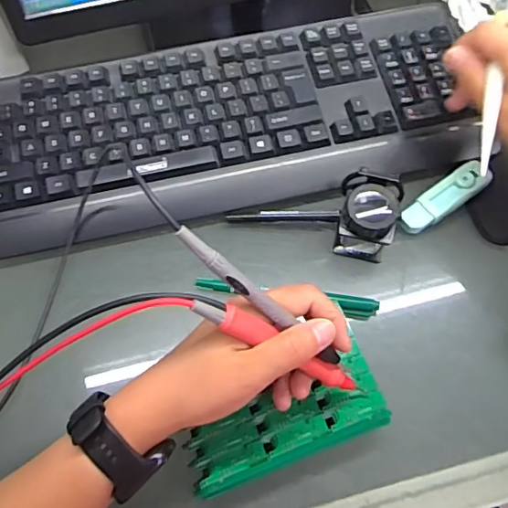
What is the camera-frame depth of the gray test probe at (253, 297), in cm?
29.5
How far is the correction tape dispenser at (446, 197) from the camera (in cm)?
43.0
